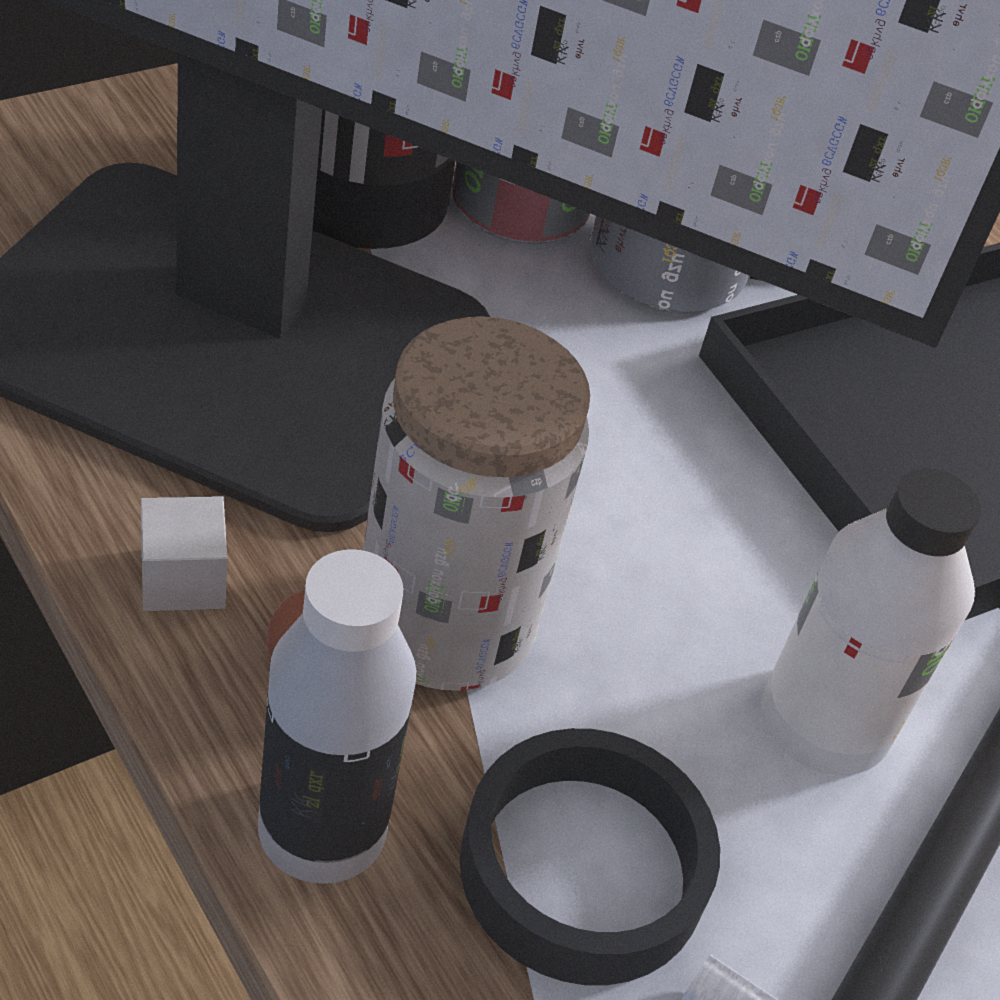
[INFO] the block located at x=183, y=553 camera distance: 64.8 cm
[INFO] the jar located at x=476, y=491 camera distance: 57.1 cm
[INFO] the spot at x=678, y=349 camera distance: 82.0 cm
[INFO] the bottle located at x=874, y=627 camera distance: 59.8 cm
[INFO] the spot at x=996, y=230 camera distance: 92.7 cm
